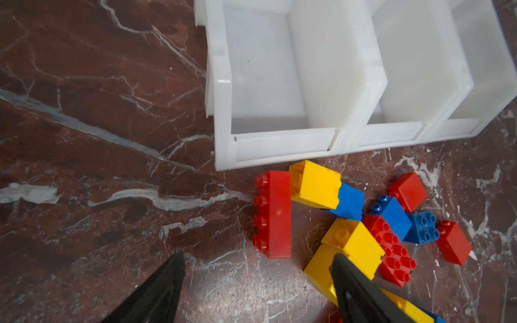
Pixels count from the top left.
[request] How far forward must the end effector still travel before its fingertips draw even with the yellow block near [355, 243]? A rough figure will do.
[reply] 5 cm.
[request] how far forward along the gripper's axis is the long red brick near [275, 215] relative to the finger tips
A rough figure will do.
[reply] 5 cm.
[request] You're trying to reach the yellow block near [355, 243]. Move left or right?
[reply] Right.
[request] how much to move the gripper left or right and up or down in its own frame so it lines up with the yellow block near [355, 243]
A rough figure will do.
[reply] Right: 9 cm; down: 5 cm.
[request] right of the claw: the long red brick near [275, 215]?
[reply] Yes.
